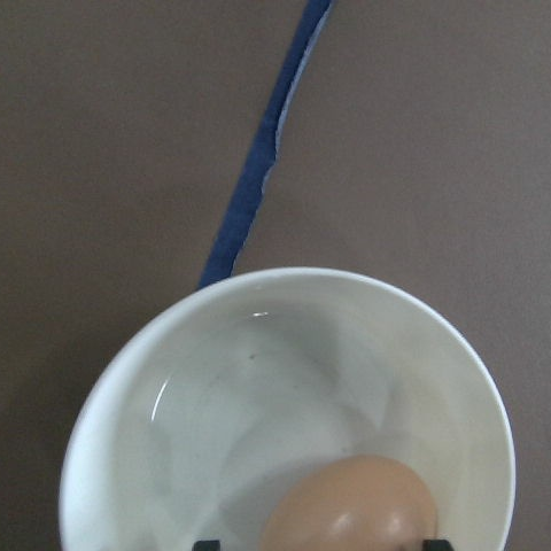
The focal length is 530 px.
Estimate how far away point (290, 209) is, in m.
0.184
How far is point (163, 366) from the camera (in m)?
0.172
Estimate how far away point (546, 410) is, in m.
0.200
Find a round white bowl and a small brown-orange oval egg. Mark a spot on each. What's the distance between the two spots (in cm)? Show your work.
Round white bowl: pixel (146, 380), depth ≈ 17.1 cm
Small brown-orange oval egg: pixel (351, 504), depth ≈ 17.0 cm
Offset across the image ≈ 7.7 cm
Depth offset = 17.1 - 17.0 = 0.1 cm
Total distance = √(offset across the image² + depth offset²) = √(7.7² + 0.1²) = 7.7 cm
